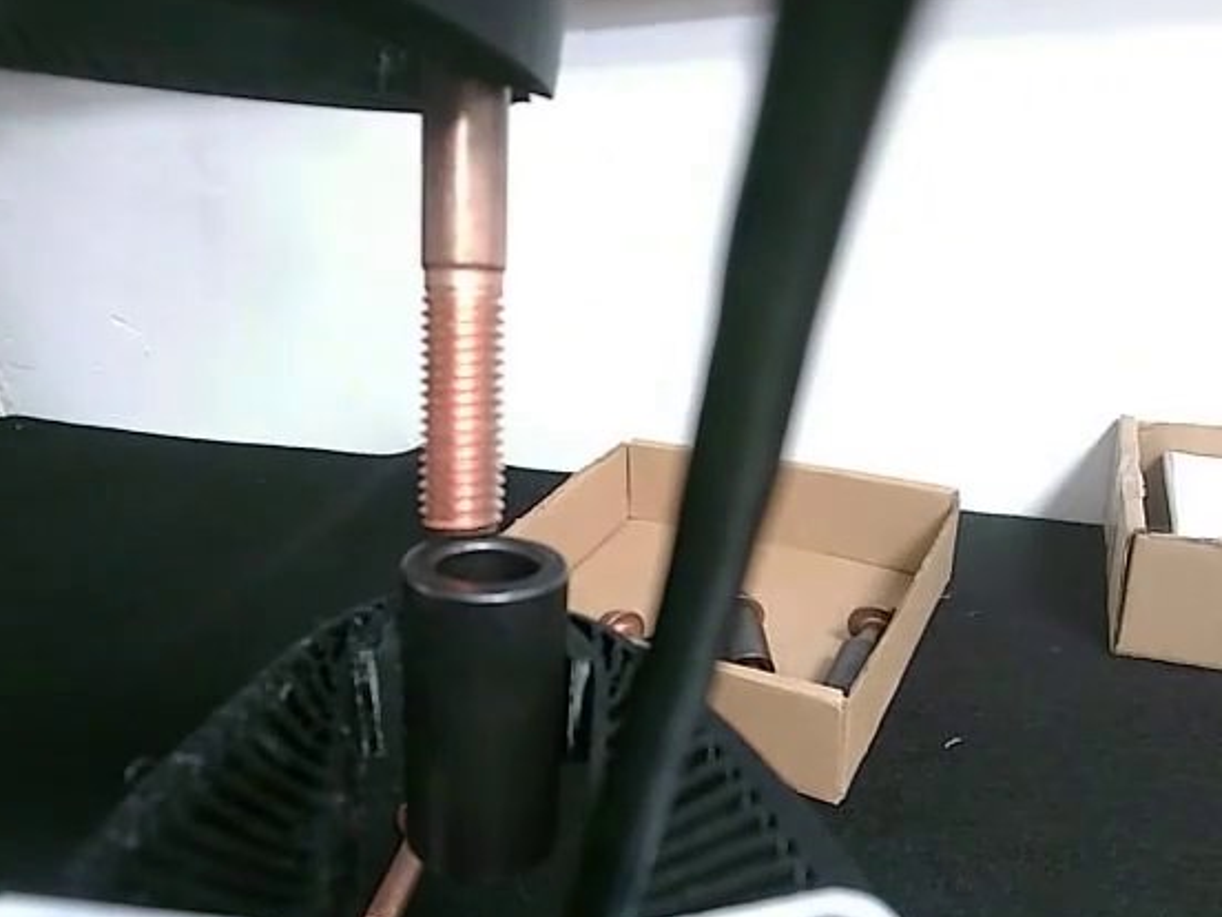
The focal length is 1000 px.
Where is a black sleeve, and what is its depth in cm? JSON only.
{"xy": [481, 751], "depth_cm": 11.4}
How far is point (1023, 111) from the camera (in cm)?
40.3
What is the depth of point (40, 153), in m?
0.62
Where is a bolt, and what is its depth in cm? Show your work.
Location: (463, 375)
Endpoints: (459, 535), (467, 83)
Size in the image = √((467 - 459)² + (535 - 83)²) = 452 px
Real size ≈ 5.0 cm
Depth = focal length × real size / size in the image = 1000 × 5.0 / 452 = 11.1 cm
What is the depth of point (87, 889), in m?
0.08
